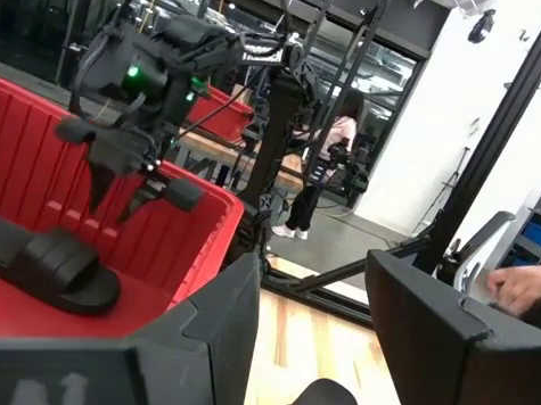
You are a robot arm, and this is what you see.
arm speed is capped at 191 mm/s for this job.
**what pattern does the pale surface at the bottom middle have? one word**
woodgrain

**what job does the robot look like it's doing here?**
handling black slides in a red bin

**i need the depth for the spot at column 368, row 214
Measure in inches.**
216.9

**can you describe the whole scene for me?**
a black robot arm with a small green light hangs over a red plastic bin with black slide footwear in it, and dark gripper fingers fill the bottom of the view. behind it, someone in a light pink top and dark pants stands near a wooden table by large windows. part of another person's hand shows at the right edge.

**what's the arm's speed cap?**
191 mm/s

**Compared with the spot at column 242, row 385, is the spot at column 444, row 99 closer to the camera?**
No

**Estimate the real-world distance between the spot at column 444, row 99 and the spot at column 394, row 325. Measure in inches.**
219.3

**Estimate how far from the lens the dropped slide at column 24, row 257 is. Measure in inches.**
19.1

